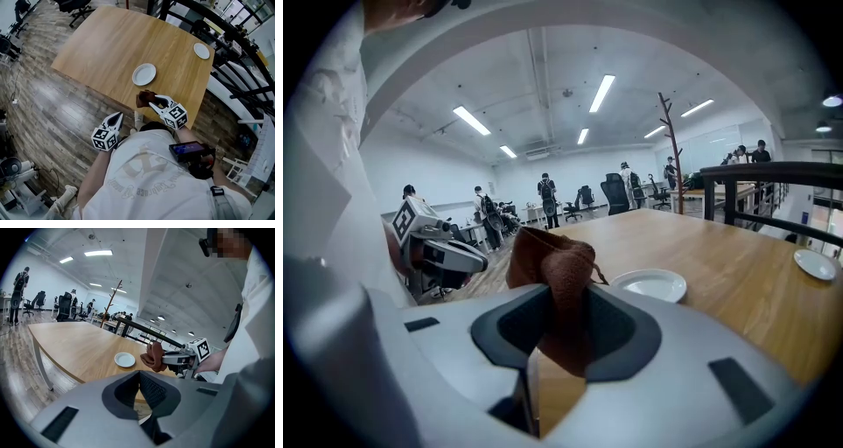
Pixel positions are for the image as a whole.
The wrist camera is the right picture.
farther item, the cloth located at (552, 260) vs the plate located at (651, 284): the plate
viewer distance to the spot at pixel (625, 205): 2.13 m
real distance the spot at pixel (478, 196) to the plate located at (651, 284): 4.04 m
the spot at pixel (446, 200) distance from viewpoint: 2.79 m
sensor-to-spot at pixel (565, 178) distance: 5.39 m
